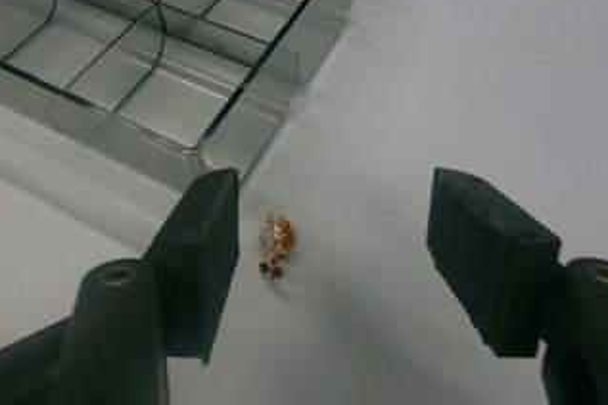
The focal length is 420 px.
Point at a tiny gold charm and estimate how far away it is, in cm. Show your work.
Pixel: (279, 237)
Endpoints: (264, 275), (283, 219)
Size in the image = √((283 - 264)² + (275 - 219)²) = 59 px
Actual size ≈ 1.9 cm
Depth = focal length · actual size / size in the image = 420 · 1.9 / 59 = 13.5 cm
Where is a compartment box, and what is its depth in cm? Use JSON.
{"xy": [146, 45], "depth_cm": 17.1}
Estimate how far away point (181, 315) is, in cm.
7.0
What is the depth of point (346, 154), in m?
0.160
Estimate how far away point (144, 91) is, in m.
0.169
